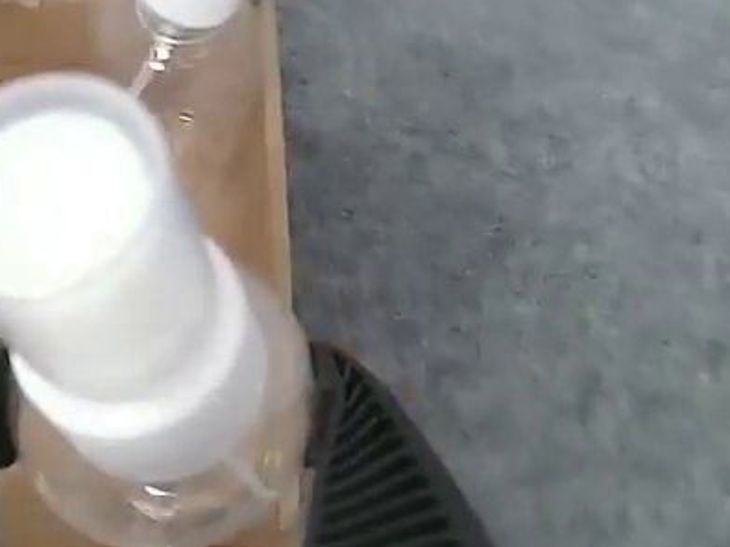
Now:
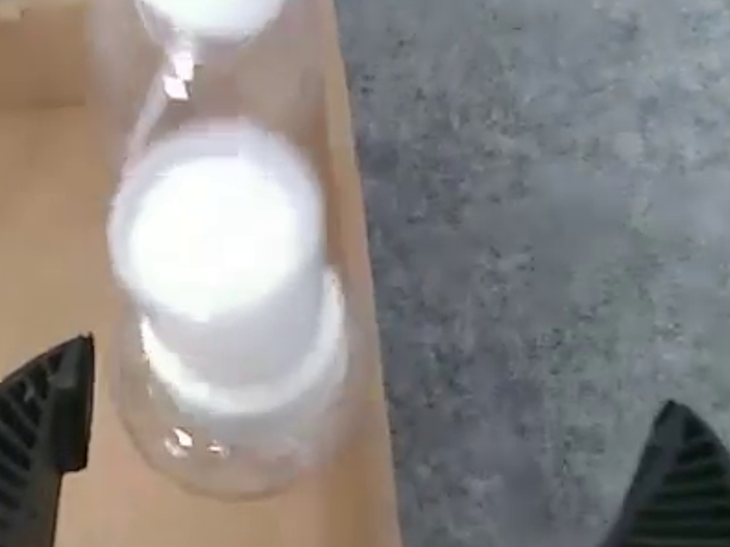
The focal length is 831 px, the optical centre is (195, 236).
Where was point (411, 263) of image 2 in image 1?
[323, 228]
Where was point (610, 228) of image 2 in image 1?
[478, 212]
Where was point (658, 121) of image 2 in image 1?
[522, 133]
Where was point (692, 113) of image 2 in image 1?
[548, 130]
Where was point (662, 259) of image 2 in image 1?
[514, 238]
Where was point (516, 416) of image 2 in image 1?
[393, 348]
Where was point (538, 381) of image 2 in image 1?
[412, 323]
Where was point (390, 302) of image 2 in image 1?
[305, 256]
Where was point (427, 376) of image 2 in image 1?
[329, 314]
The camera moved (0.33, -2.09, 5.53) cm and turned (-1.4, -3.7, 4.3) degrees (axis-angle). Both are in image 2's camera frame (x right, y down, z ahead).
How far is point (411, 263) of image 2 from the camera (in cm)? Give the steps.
In image 1: (323, 228)
Lens distortion: small
Corrected for the turn = (323, 228) rotated by (1.4, 3.7, -4.3) degrees = (377, 196)
Parallax in y = 196 - 263 = -67 px
Pixels from centre = 196 - 236 = -40 px
Depth = (focal length * move down - pixels from centre * move ahead) / parallax = (831 * (-2.09) - (-40) * 5.53) / (-67) = (-1736.79 - (-221.2)) / (-67) = -1515.59 / (-67) = 22.6 cm
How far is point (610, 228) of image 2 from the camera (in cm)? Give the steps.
In image 1: (478, 212)
Lens distortion: small
Corrected for the turn = (478, 212) rotated by (1.4, 3.7, -4.3) degrees = (536, 167)
Parallax in x = 536 - 610 = -74 px
Pixels from centre = 536 - 195 = 341 px
Depth = (focal length * move right - pixels from centre * move ahead) / parallax = (831 * 0.33 - 341 * 5.53) / (-74) = (274.23 - 1885.73) / (-74) = -1611.5 / (-74) = 21.8 cm
